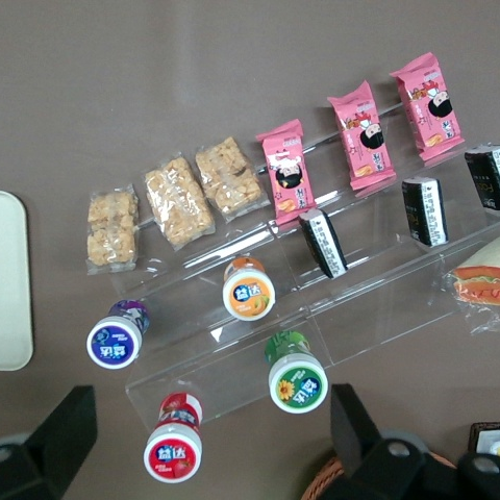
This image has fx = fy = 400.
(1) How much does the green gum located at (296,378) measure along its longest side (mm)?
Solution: 89
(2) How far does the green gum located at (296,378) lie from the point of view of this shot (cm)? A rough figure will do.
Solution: 37
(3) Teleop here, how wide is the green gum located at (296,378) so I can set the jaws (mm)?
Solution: 53
